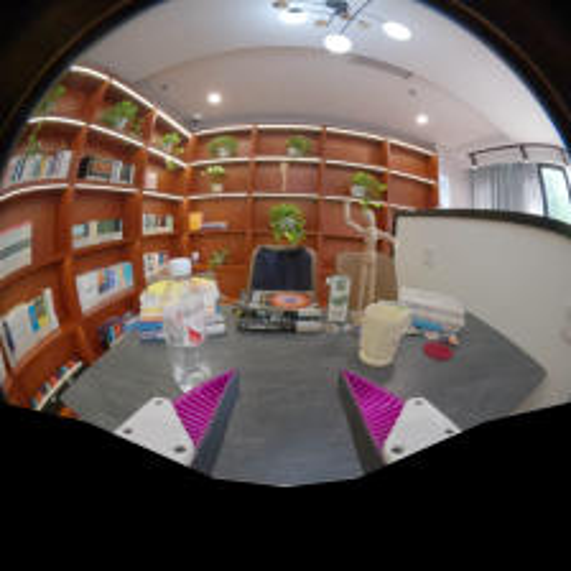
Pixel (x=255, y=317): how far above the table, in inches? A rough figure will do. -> It's 1 in up.
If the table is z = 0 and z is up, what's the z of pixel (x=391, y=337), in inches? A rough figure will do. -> It's 3 in up.
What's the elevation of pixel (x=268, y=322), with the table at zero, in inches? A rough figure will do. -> It's 1 in up.
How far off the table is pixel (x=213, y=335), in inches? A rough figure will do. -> It's 0 in up.
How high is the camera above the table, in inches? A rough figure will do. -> It's 11 in up.
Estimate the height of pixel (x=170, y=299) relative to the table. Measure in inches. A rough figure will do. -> Its height is 7 in.
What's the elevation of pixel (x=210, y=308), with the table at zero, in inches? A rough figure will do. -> Its height is 2 in.
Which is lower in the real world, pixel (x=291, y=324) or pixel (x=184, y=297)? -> Pixel (x=291, y=324) is lower.
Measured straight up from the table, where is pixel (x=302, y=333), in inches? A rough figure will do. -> Its height is 0 in.
